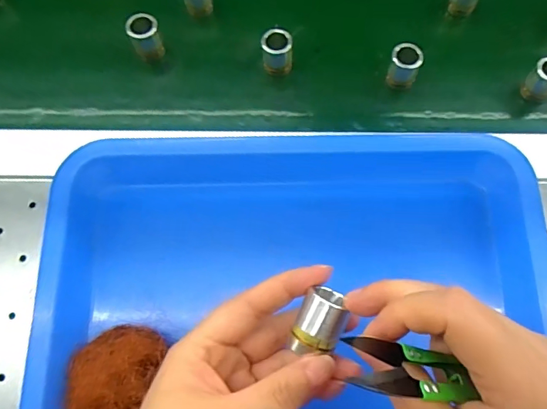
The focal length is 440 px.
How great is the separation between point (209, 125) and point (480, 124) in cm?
21.6

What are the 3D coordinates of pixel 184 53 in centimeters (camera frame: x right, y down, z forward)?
(-7.4, -12.7, 38.2)

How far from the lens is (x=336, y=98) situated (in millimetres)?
363

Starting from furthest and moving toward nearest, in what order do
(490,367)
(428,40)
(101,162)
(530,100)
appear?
(428,40) → (530,100) → (101,162) → (490,367)

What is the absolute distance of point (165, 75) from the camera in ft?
1.243

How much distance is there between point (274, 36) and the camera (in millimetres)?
342

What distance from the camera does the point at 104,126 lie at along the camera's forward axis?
36.0cm

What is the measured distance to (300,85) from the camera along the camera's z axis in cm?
36.6

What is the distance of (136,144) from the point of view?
313 mm

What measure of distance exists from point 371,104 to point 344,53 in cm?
5.3

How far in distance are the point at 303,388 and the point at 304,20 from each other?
31.4 centimetres

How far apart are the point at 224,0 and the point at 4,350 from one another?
1.055ft

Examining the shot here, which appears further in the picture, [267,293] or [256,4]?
[256,4]

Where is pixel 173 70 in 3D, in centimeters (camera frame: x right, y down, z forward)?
(-8.2, -11.2, 37.8)

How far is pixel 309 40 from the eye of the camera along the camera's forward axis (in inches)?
14.96

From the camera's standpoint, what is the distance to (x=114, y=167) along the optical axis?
1.010 ft

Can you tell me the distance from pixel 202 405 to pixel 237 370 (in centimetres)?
3.4

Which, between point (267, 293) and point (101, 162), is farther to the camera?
point (101, 162)

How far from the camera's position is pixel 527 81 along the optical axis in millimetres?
343

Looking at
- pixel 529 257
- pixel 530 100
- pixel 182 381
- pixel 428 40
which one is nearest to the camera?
pixel 182 381

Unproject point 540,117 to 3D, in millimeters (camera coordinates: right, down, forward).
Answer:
(218, -71, 349)

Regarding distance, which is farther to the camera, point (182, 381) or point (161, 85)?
point (161, 85)

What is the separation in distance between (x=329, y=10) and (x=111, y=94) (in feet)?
0.660
